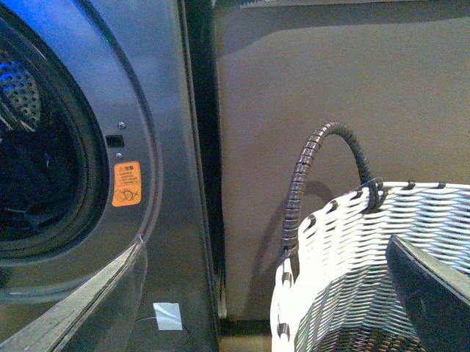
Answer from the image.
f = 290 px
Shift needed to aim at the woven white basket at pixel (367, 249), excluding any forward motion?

right: 15.1 cm and down: 18.0 cm

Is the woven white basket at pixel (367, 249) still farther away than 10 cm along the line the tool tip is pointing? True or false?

true

